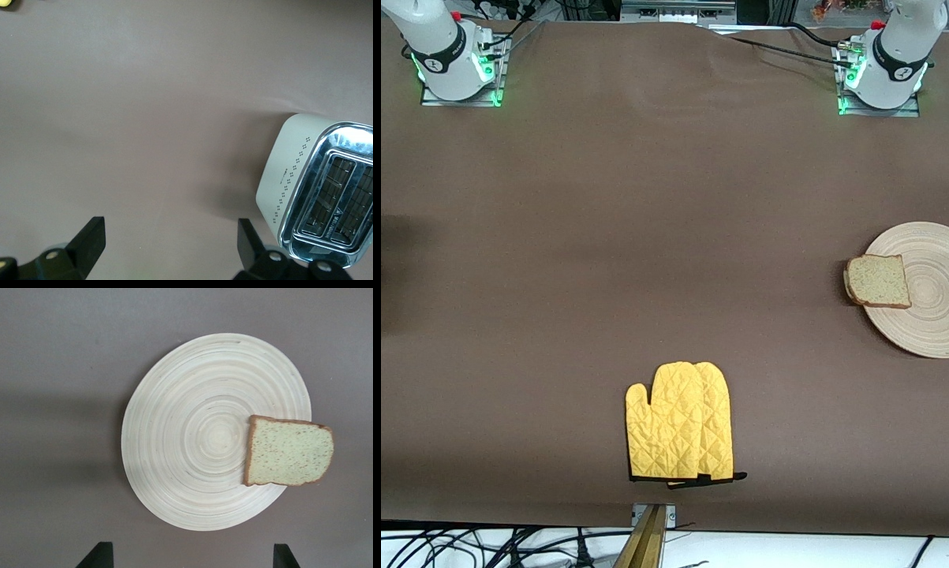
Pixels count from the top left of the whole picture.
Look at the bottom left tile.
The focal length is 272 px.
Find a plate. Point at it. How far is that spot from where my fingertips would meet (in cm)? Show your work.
Where the fingertips would meet: pixel (194, 549), depth ≈ 16.4 cm
Plate: pixel (196, 430), depth ≈ 40.6 cm
Ahead = object depth − fingertip depth = 40.6 − 16.4 = 24.2 cm
Right of the fingertips ≈ -1.2 cm
Down from the fingertips ≈ -8.6 cm
Distance = √(ahead² + right² + down²) = √(24.2² + (-1.2)² + (-8.6)²) = 25.7 cm
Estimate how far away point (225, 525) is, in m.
0.453
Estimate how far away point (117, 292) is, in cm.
32.0
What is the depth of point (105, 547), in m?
0.143
